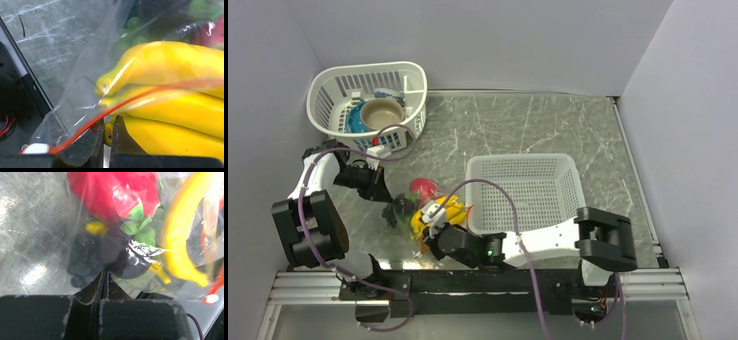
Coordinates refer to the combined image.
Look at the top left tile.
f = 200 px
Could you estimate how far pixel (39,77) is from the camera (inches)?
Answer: 11.7
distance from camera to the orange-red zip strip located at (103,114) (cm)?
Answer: 13.6
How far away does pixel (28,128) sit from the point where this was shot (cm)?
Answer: 26.3
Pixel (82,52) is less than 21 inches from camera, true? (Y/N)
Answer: Y.
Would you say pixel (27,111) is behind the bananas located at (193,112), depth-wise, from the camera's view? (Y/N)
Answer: Y.
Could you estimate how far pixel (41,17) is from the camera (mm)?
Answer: 336
